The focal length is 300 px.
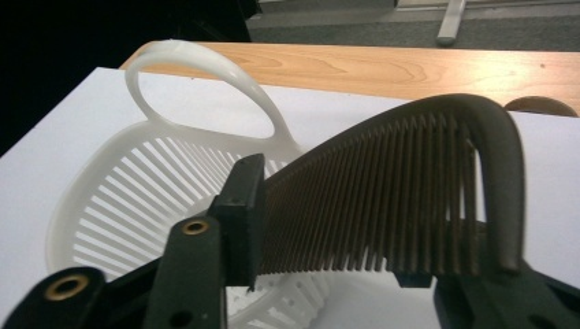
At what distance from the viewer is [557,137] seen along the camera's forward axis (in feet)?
0.658

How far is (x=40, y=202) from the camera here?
0.307 metres

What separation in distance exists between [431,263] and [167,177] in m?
0.183

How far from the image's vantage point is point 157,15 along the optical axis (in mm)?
1228

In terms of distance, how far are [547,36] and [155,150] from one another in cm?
147.0

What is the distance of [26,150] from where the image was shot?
371mm

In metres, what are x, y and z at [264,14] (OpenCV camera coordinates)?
(-0.151, -0.911, 1.807)

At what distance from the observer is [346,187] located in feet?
0.271

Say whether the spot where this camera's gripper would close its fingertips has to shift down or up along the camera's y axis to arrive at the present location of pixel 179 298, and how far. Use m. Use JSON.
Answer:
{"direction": "down", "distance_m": 0.017}

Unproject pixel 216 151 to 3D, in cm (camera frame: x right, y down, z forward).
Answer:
(-4.0, -0.7, 16.5)

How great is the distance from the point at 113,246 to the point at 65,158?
0.233m

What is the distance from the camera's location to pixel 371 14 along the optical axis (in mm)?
1525

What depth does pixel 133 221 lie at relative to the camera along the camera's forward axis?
0.630 feet

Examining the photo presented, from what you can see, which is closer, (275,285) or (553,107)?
(275,285)

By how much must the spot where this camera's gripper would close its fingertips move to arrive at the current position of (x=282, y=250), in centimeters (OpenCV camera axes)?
(-1.1, 1.9, -2.4)

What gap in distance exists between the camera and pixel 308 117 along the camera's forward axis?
27.3 centimetres

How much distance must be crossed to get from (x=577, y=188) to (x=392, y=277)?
0.126 meters

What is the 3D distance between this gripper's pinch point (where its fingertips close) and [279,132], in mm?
30

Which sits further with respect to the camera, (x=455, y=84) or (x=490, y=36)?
(x=490, y=36)

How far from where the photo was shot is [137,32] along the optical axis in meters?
1.158

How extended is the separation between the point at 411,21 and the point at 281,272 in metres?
1.613

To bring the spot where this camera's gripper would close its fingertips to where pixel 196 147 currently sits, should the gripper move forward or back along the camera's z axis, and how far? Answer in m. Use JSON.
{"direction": "forward", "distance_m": 0.061}

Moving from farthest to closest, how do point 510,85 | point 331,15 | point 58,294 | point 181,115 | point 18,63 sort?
point 331,15, point 18,63, point 181,115, point 510,85, point 58,294

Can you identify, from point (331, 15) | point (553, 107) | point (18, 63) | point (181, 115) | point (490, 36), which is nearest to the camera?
point (553, 107)

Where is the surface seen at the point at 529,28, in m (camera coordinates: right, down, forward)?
(0.936, -0.528, 1.149)

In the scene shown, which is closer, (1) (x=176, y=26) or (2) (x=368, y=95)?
(2) (x=368, y=95)

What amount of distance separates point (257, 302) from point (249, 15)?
6.449 feet
